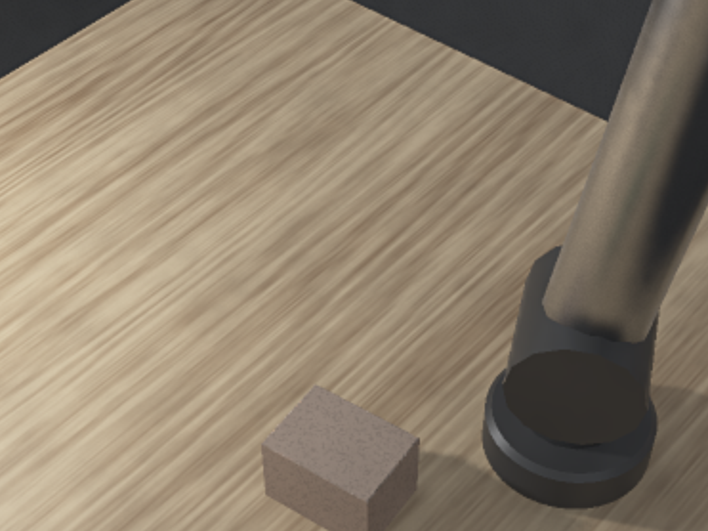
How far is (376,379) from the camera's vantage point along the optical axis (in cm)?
88.6

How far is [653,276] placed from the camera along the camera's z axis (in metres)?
0.695

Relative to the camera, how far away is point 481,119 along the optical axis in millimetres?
1082

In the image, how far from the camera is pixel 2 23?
8.222 ft

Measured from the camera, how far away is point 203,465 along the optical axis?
835mm

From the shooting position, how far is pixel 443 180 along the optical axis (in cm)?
102.9

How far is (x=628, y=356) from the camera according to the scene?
729 mm

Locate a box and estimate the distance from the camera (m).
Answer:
(340,467), 0.769 m
